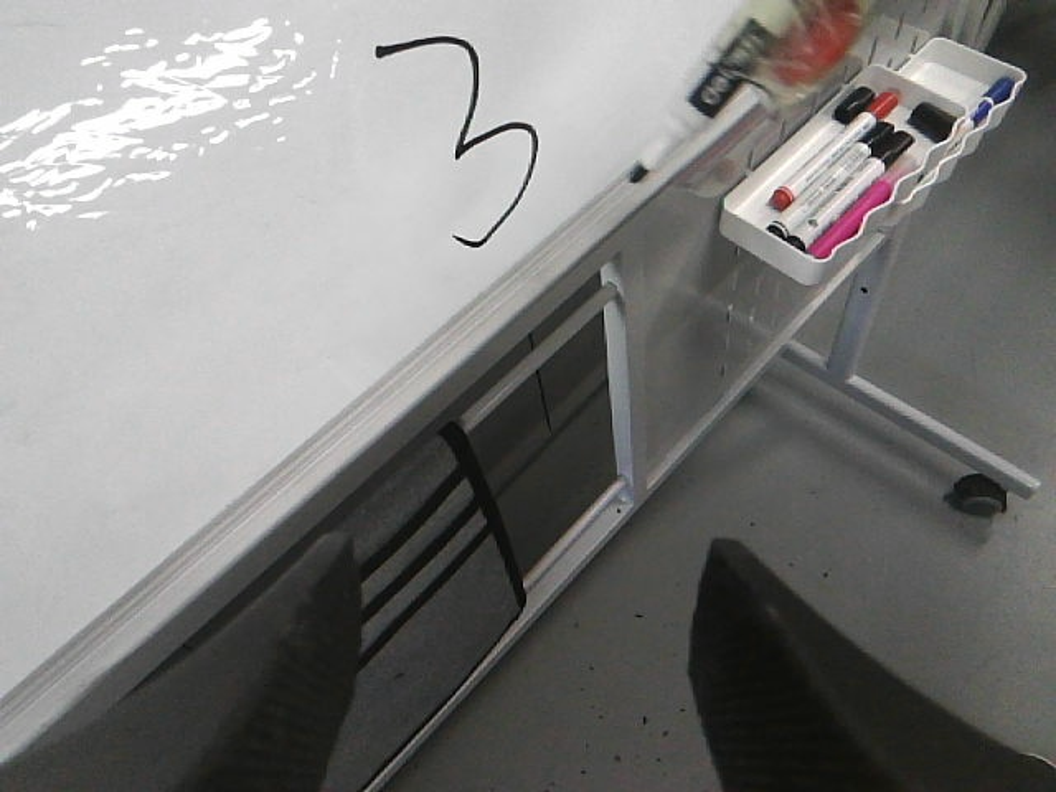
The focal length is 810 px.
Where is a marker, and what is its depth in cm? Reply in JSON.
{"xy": [885, 103], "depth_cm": 60.7}
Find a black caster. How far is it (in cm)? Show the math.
Position in the image: (977, 495)
Edge pixels: (976, 474), (976, 515)
Size in the image = 515 - 474 = 41 px
Physical size ~ 5.6 cm
Distance = focal length * physical size / size in the image = 810 * 5.6 / 41 = 110.6 cm
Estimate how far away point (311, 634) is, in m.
0.089
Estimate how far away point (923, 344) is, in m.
1.287
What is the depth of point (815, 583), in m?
1.099
